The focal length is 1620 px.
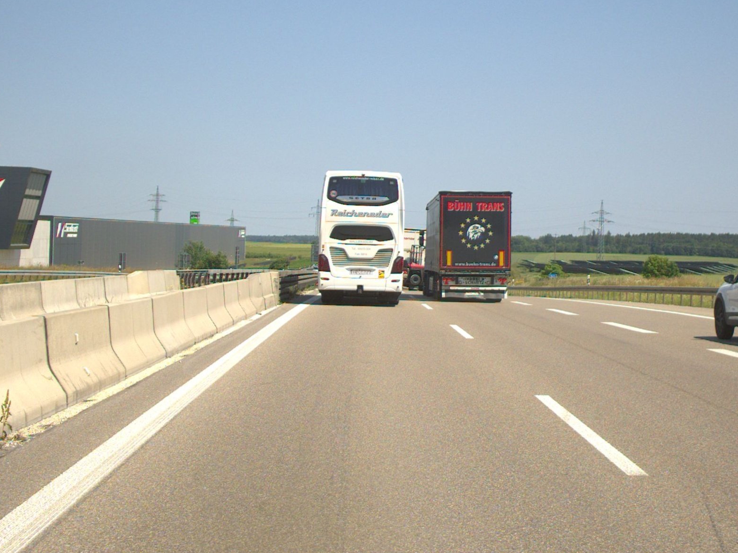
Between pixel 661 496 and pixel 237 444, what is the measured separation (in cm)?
373

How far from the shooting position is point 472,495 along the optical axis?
10.2 m

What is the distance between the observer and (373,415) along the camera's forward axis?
1495cm

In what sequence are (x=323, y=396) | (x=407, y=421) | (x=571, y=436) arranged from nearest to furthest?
(x=571, y=436) → (x=407, y=421) → (x=323, y=396)

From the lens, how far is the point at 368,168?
154 feet

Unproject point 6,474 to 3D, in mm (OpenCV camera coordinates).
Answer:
(-2422, 1314, 10870)

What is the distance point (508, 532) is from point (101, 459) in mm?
3937

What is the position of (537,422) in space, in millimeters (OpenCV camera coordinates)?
(1497, 1297, 14422)

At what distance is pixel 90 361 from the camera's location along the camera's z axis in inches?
660

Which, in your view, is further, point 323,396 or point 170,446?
point 323,396

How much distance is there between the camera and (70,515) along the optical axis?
30.3ft

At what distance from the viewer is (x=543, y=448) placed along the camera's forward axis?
12.6m

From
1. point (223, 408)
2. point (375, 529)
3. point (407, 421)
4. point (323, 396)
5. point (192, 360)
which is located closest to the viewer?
point (375, 529)

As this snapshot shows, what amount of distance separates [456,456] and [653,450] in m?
1.61

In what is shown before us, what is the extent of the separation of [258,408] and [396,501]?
18.7 ft

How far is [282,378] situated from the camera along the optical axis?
1902 centimetres

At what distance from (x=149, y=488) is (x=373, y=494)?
55.7 inches

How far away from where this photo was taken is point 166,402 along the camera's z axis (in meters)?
15.9

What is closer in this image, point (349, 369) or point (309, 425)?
point (309, 425)

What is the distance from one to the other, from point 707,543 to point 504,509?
1.37 meters

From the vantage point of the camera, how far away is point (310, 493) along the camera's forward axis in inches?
399

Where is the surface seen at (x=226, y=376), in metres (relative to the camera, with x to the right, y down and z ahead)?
(-1.66, 1.17, 18.97)

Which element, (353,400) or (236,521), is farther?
(353,400)
